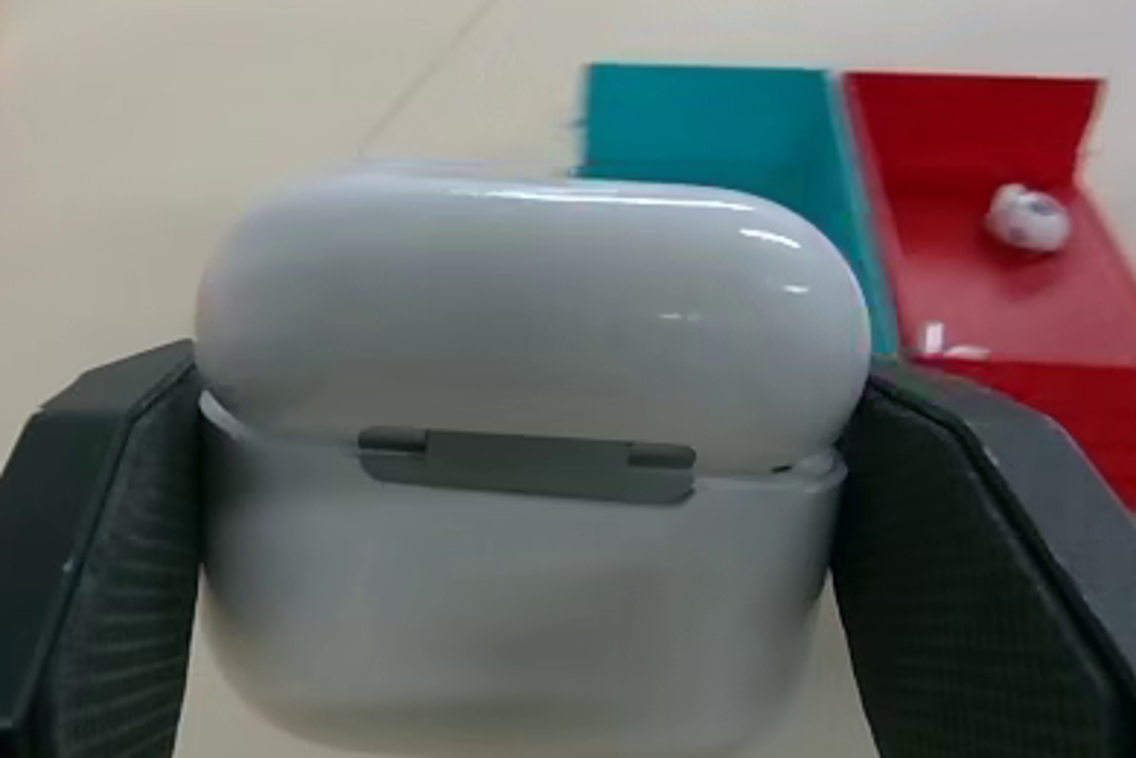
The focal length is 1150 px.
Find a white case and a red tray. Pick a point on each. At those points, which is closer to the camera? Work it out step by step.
White case: pixel (522, 453), depth ≈ 8.3 cm
Red tray: pixel (1015, 260), depth ≈ 33.6 cm
Compare the depths: 8.3 < 33.6
Closer to the camera: white case
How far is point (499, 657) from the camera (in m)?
0.09
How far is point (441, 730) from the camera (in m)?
0.09
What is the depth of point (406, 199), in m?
0.09
